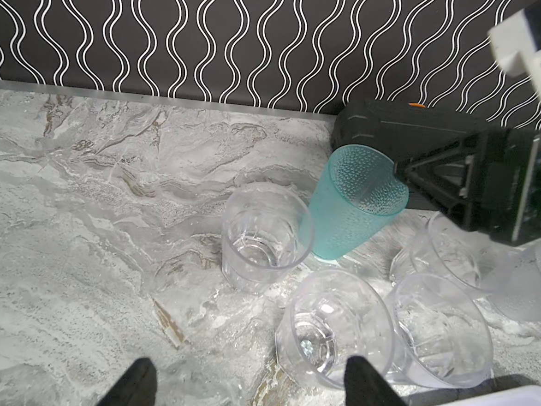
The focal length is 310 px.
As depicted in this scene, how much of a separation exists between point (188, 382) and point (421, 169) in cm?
26.0

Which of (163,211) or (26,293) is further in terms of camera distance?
(163,211)

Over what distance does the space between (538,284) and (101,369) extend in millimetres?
425

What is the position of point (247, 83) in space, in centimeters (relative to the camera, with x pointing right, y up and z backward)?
(-3.7, 17.7, -48.5)

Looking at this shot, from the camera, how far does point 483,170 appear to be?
8.50 inches

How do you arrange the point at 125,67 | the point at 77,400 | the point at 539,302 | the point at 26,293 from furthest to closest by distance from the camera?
the point at 125,67 → the point at 539,302 → the point at 26,293 → the point at 77,400

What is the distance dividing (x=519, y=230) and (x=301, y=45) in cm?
35.3

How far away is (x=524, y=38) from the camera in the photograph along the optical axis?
0.225 m

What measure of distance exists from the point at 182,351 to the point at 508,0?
0.590 meters

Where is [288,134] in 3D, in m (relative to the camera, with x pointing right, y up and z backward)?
(0.025, 0.098, -0.470)

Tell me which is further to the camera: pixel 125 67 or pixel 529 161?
pixel 125 67

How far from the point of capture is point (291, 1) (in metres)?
0.405

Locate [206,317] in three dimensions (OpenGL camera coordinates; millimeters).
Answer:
(-64, -105, -303)

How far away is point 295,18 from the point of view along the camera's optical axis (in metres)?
0.422

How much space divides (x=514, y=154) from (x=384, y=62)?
0.335 metres

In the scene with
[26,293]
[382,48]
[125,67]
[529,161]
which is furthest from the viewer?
[382,48]

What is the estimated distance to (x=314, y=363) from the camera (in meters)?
0.305

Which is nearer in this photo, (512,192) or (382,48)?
(512,192)

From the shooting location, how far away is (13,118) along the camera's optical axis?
1.212 ft

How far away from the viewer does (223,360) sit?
0.287 m

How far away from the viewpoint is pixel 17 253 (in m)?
0.290

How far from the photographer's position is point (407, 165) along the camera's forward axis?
10.62 inches

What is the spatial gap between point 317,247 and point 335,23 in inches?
11.56
